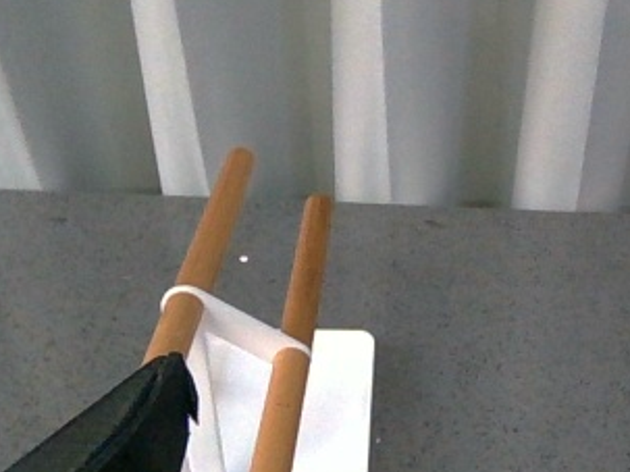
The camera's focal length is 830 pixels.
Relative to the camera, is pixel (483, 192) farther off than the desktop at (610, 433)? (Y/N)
Y.

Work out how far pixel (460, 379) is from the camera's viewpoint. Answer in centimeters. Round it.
Approximately 49 centimeters.

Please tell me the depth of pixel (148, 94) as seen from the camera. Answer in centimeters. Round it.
Approximately 65 centimeters.

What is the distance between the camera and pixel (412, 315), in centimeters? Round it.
Approximately 55 centimeters.

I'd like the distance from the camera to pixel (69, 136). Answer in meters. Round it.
Approximately 0.71 meters.

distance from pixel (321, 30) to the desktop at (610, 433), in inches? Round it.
Approximately 14 inches.

